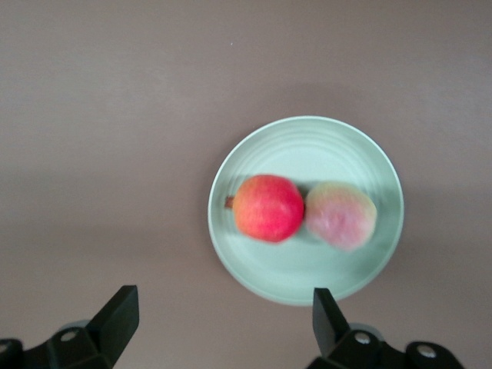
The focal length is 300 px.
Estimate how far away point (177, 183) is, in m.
0.38
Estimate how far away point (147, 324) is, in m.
0.41
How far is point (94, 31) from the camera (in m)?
0.35
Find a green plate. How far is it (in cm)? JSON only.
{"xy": [310, 150], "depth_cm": 35.6}
